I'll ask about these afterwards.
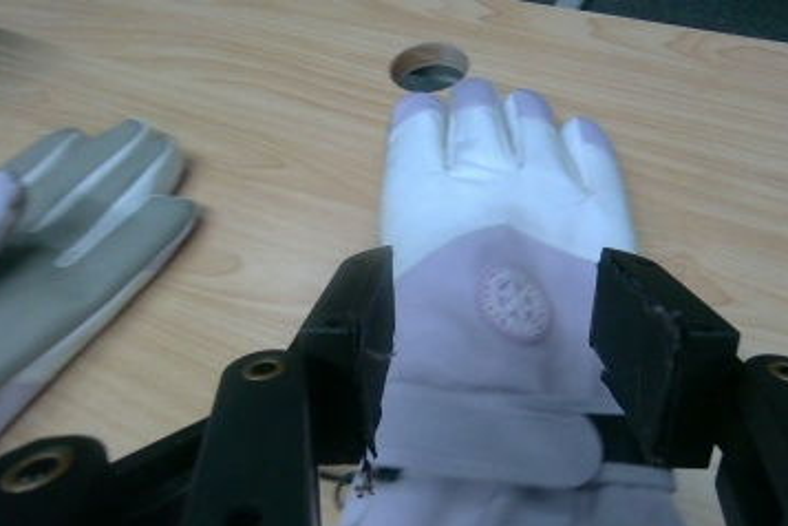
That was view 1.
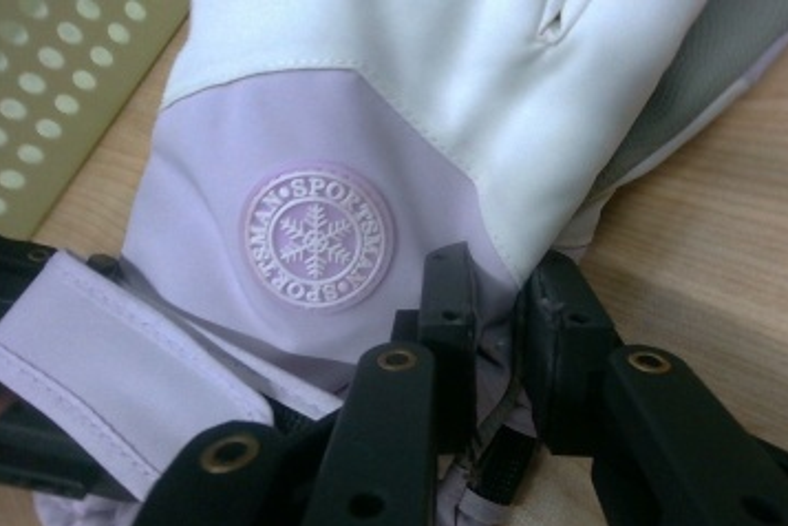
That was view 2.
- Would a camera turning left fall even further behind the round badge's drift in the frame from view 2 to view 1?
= yes
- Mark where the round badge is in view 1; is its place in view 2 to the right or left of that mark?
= left
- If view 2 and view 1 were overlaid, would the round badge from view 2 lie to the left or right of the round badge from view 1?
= left
